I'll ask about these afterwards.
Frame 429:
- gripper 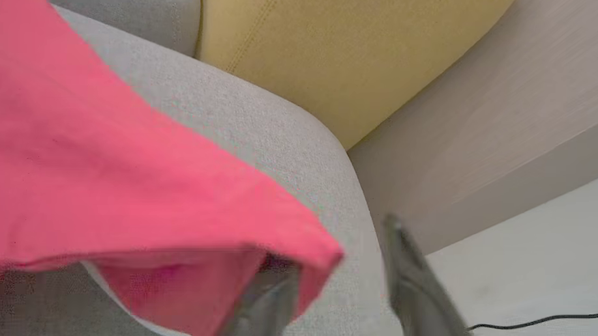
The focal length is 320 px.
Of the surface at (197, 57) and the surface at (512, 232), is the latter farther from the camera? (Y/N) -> Y
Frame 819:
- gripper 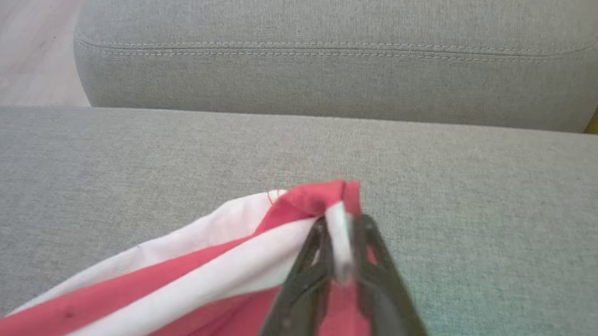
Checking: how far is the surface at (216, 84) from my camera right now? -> roughly 32.6cm
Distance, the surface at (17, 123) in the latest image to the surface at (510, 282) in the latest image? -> roughly 30.8cm
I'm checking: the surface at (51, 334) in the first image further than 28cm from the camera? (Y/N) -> N
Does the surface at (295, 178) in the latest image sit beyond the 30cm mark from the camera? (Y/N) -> N
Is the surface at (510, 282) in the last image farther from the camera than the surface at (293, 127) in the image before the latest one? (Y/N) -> N
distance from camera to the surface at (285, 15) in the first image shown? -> roughly 39.1cm
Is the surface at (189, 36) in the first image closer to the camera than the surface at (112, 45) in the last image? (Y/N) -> N
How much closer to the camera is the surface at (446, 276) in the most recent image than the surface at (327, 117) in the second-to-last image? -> 38.8cm
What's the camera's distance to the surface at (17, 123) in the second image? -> roughly 23.5cm
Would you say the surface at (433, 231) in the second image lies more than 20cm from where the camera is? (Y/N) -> N
